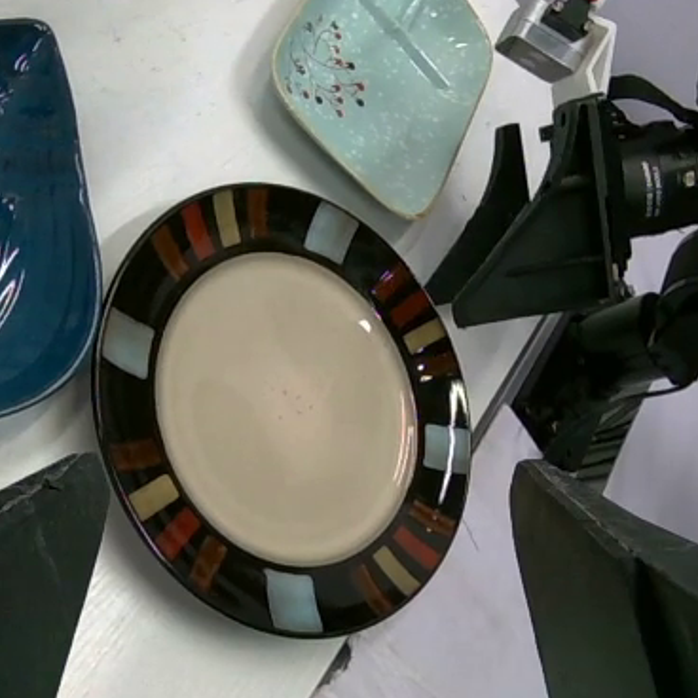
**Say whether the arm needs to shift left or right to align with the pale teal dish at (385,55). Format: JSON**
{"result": "right"}

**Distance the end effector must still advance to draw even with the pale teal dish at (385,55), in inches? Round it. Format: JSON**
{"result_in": 16}

